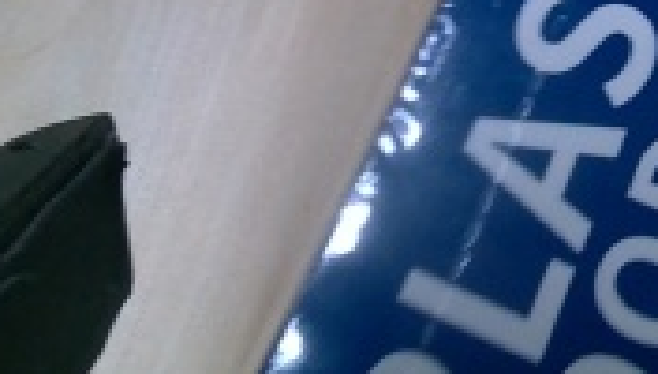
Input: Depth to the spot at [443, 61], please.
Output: Approximately 81mm
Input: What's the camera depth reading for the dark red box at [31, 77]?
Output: I can't see the dark red box here.
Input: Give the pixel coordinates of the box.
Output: [600, 136]
